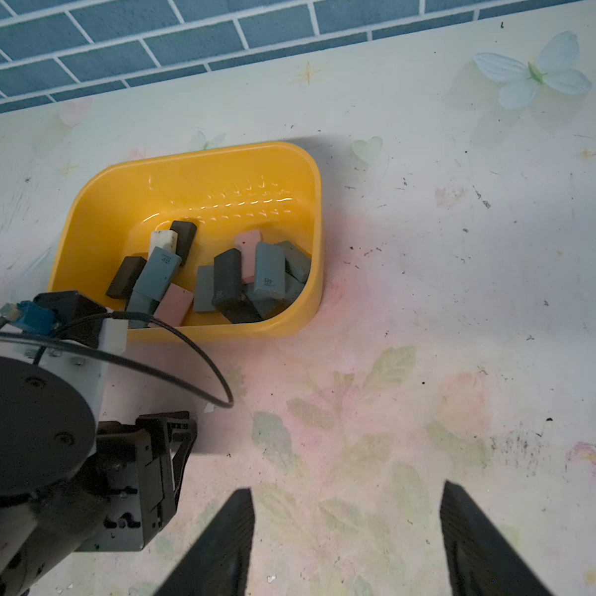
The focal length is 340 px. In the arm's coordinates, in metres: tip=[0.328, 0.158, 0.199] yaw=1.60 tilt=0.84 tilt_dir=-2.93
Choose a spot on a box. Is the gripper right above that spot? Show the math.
Box: at (187, 175)
Spot straight below the gripper: (383, 462)
Error right in the picture ~ -0.182 m
Error up in the picture ~ 0.244 m
Picture right, in the arm's axes = (cos(yaw), sin(yaw)) = (cos(1.60), sin(1.60)) = (-0.029, 1.000)
Picture up, in the arm's axes = (-sin(yaw), cos(yaw)) = (-1.000, -0.029)
Move = error right * picture right + error up * picture up = -0.182 * (-0.029, 1.000) + 0.244 * (-1.000, -0.029) = (-0.239, -0.189) m
Goal = tip + move = (0.328, 0.158) + (-0.239, -0.189) = (0.089, -0.031) m
Length of the move = sqrt((-0.239)**2 + (-0.189)**2) = 0.305 m
Lined up (within 0.02 m)? 0.305 >= 0.02, so no
